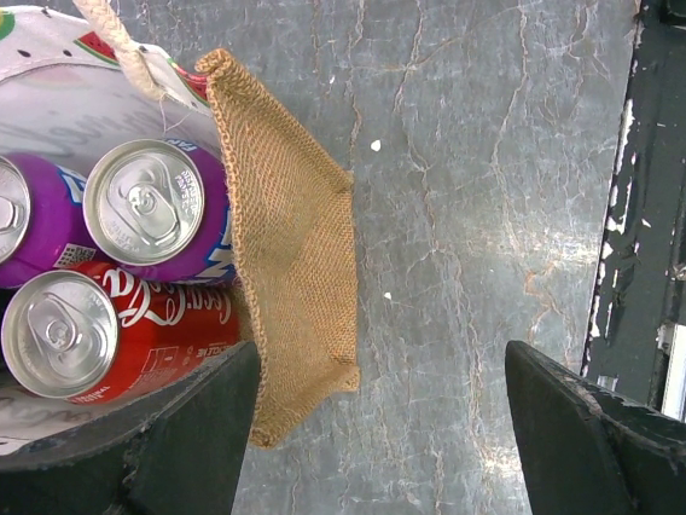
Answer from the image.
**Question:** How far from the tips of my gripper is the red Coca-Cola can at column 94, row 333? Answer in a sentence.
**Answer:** The red Coca-Cola can at column 94, row 333 lies roughly 5.0 inches from the fingertips.

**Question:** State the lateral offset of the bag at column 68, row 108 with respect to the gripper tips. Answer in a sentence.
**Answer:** The lateral shift required before the jaws line up with the bag at column 68, row 108 is 6.0 inches to the left.

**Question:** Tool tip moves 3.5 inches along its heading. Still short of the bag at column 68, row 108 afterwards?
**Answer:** yep

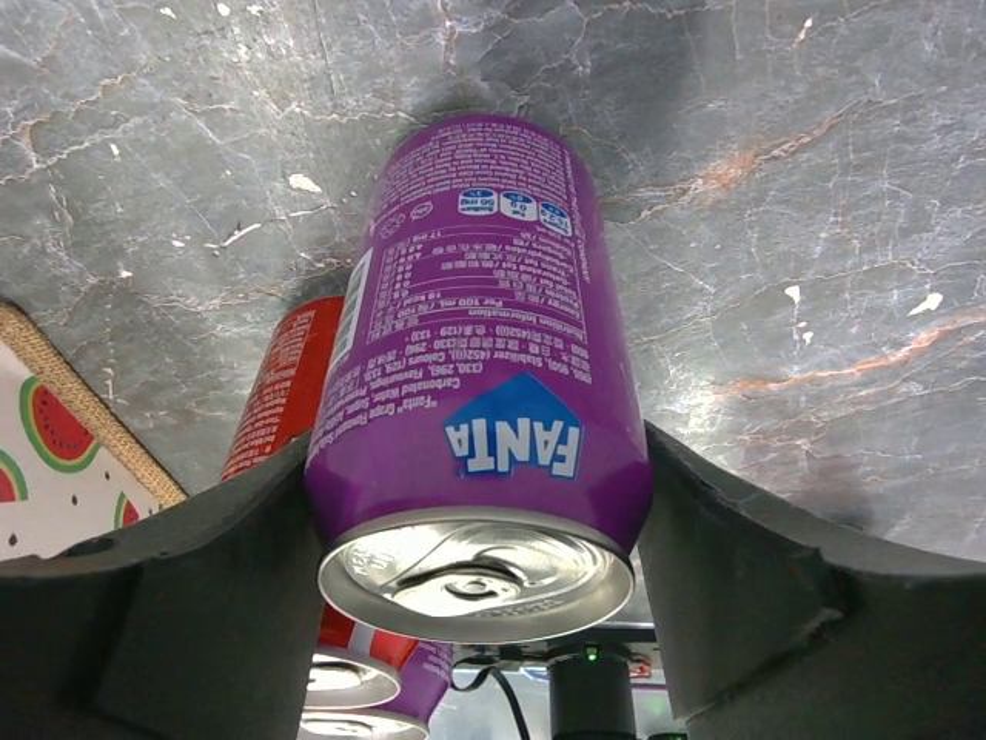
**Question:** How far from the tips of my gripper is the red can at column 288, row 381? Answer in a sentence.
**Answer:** The red can at column 288, row 381 lies roughly 2.5 inches from the fingertips.

